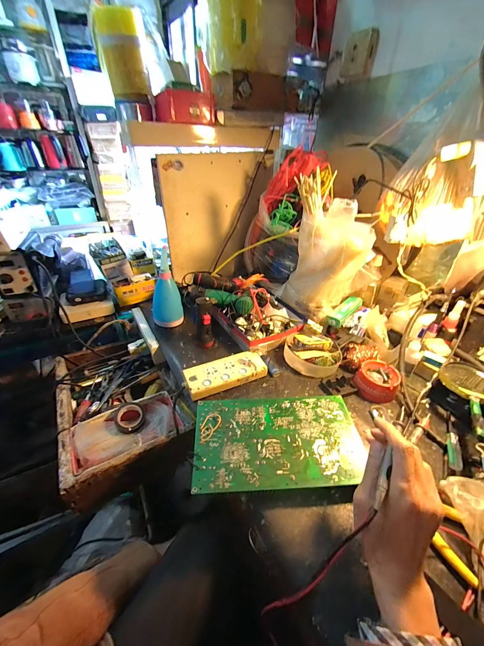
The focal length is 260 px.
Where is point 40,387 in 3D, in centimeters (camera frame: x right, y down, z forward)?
(-71.7, 23.0, 93.2)

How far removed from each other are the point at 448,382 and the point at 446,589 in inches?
12.91

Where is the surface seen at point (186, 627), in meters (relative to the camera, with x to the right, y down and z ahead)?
(-0.078, 0.432, 0.372)

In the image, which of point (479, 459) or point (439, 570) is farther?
point (479, 459)

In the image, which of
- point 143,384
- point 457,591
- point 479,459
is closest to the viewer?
point 457,591

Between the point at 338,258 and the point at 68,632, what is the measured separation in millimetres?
752

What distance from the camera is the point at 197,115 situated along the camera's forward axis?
2.224ft

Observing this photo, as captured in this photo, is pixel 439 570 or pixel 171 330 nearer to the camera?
pixel 439 570

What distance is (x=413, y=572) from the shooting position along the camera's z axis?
10.68 inches

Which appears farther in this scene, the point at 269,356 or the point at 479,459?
the point at 269,356

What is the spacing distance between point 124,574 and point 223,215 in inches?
33.79

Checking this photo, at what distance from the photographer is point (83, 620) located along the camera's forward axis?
350mm

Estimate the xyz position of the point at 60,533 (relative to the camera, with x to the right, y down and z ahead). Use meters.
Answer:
(-0.582, 0.675, 0.843)

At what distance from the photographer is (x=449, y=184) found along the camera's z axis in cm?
56.9

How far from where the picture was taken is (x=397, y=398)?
0.569 meters

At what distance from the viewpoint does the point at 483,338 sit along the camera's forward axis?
2.038 feet

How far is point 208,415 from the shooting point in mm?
470

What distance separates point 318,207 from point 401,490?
56.1 centimetres

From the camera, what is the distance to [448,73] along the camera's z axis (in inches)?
22.83

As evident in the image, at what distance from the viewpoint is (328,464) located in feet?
1.345

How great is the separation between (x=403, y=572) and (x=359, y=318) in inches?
19.90

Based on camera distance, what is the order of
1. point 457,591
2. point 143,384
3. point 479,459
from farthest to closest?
point 143,384, point 479,459, point 457,591

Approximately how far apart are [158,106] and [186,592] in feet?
3.450
